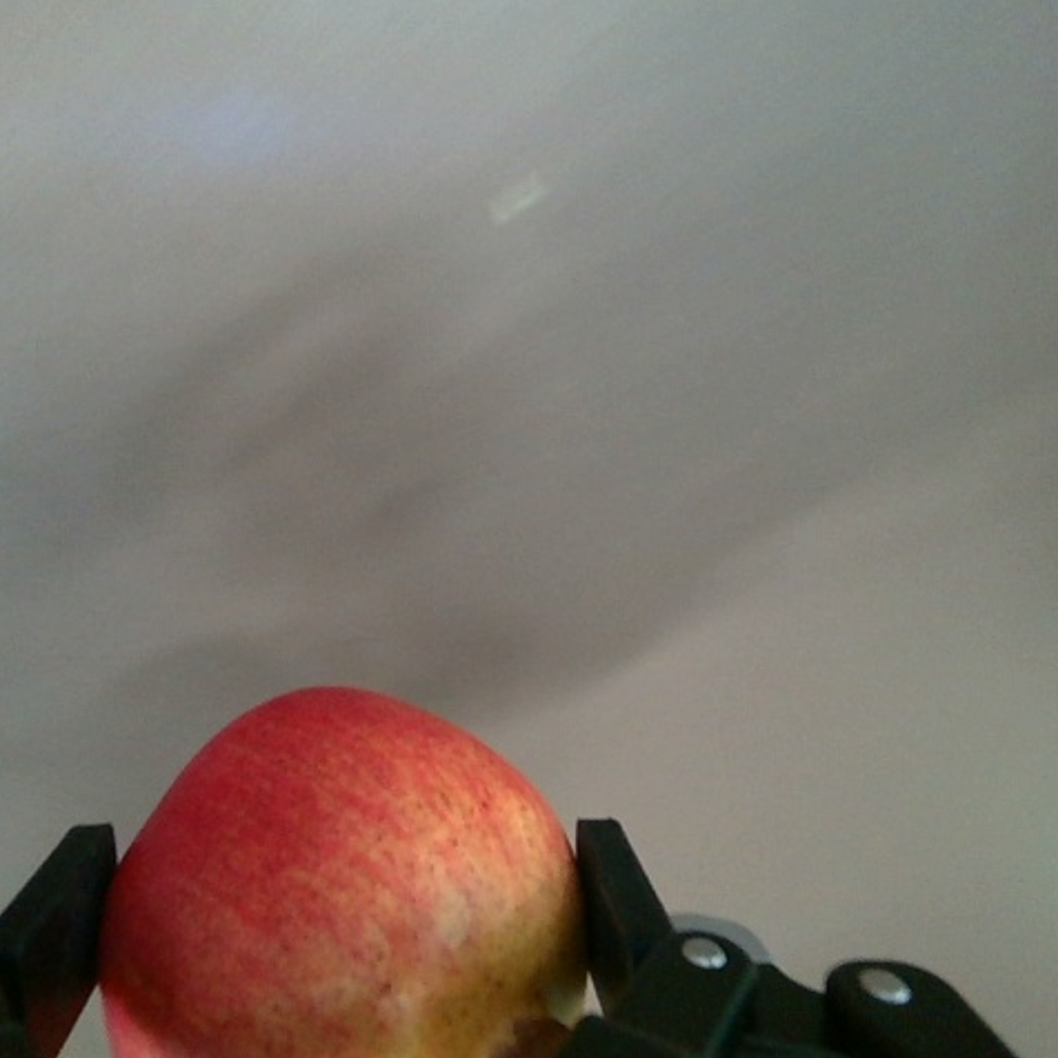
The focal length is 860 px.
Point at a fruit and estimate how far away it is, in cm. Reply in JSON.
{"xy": [350, 887], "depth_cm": 11.9}
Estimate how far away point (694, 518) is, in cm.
21.3
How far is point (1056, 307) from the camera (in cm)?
20.0
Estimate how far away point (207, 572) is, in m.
0.20
